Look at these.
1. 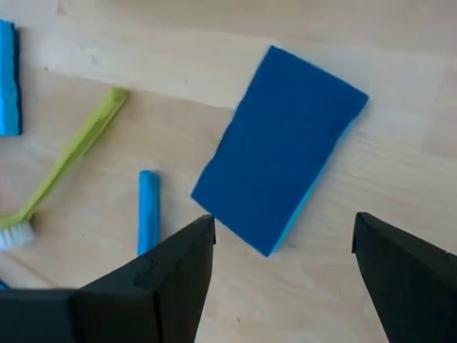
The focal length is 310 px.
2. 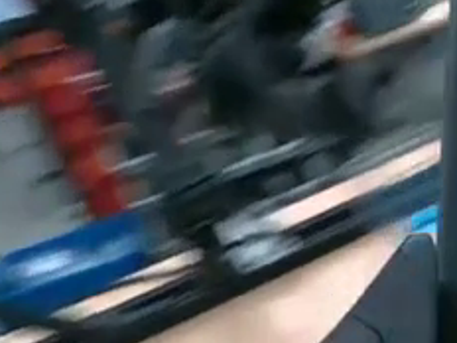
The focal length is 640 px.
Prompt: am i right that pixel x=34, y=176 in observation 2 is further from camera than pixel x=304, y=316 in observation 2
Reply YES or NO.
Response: YES

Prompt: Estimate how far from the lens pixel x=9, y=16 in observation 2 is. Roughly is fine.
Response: 2.69 m

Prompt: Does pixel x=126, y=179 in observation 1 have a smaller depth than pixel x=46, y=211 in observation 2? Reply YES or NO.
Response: YES

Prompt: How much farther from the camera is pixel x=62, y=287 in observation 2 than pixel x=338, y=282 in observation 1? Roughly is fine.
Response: 2.19 m

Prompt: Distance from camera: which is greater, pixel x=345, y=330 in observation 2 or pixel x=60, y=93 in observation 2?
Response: pixel x=60, y=93 in observation 2

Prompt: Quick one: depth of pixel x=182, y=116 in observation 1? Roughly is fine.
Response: 0.22 m

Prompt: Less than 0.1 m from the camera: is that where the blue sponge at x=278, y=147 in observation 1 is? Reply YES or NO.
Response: NO

